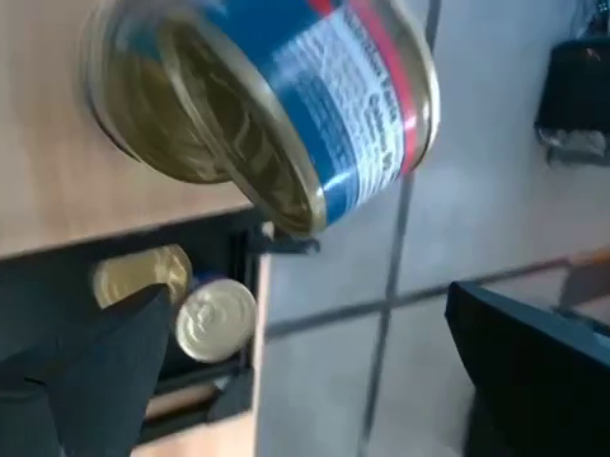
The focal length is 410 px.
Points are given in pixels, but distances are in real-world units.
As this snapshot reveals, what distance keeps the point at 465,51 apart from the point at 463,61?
0.144 feet

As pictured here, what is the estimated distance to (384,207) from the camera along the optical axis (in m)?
1.85

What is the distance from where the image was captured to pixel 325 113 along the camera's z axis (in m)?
0.09

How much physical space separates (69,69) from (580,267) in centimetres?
381.7

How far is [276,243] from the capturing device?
0.44m

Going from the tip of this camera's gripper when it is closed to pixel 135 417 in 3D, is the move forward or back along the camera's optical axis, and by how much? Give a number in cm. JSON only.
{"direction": "back", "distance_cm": 2.7}

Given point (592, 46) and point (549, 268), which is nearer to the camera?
point (592, 46)

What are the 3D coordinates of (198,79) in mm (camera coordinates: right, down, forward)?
(-28, -39, 107)

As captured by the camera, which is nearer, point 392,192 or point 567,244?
point 392,192

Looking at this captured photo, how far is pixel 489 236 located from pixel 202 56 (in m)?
2.58

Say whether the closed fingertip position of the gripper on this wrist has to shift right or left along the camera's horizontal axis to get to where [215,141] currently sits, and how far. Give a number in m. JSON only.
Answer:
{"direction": "left", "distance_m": 0.028}

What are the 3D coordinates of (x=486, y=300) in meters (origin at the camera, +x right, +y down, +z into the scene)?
(0.040, 0.016, 0.094)

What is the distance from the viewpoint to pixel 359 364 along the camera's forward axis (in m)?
2.03

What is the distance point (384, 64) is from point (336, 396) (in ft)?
6.84

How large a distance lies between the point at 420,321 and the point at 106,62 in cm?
228.5

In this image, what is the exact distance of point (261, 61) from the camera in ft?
0.29

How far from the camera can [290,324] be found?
66.89 inches

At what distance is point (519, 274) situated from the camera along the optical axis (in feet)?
9.06

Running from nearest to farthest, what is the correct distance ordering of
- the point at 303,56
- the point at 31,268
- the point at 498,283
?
the point at 303,56 < the point at 31,268 < the point at 498,283

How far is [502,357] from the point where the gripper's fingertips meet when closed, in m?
0.04

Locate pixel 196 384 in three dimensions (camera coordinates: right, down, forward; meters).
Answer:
(-0.118, 0.168, 0.437)

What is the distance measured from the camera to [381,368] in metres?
2.16

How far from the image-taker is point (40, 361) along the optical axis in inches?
2.40

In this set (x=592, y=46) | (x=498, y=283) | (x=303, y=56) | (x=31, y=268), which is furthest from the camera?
(x=498, y=283)

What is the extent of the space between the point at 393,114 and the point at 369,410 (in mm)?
2324

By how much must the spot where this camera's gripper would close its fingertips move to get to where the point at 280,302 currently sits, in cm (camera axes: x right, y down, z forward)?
(-10.3, 27.5, 152.6)

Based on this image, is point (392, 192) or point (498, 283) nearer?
point (392, 192)
